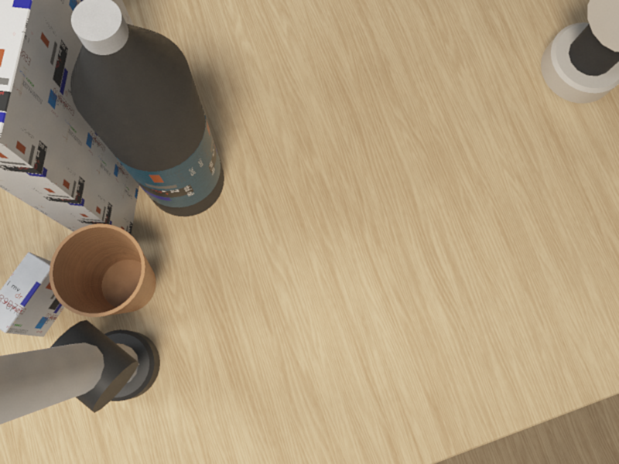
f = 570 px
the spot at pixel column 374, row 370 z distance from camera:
61 cm
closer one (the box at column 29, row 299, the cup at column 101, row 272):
The box
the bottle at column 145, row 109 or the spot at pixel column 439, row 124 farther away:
The spot at pixel column 439, row 124
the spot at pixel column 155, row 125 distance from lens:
41 cm
